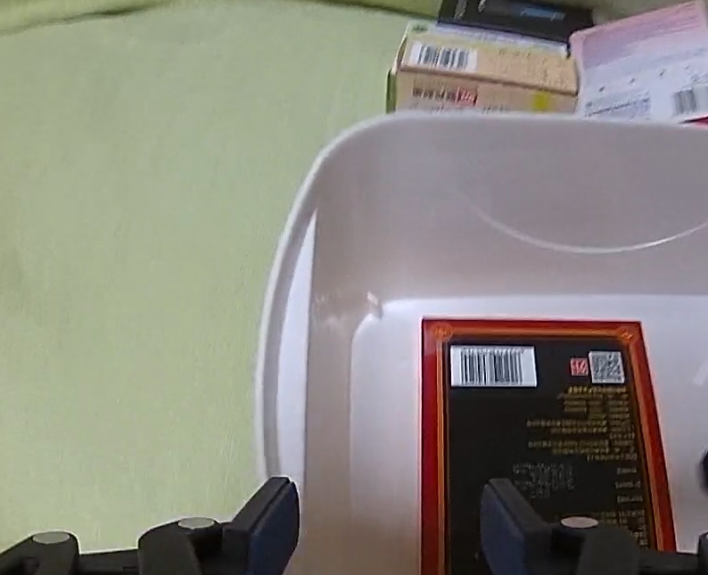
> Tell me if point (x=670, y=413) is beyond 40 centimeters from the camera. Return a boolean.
False
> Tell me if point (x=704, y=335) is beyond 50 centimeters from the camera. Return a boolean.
False
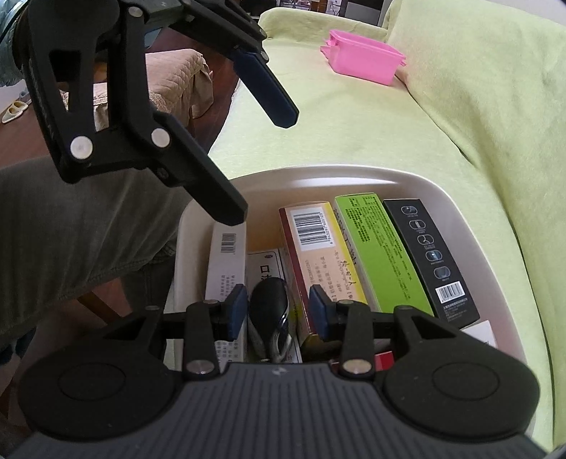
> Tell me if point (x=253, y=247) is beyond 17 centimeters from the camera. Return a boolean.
True
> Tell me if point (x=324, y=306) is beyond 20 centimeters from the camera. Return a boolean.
False
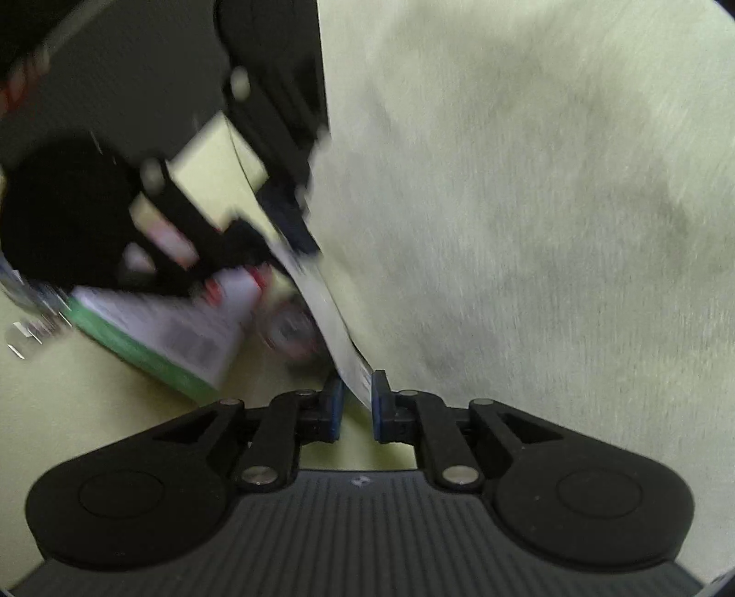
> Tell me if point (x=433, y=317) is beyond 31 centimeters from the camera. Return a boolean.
False
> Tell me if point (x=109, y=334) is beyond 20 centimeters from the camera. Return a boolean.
False
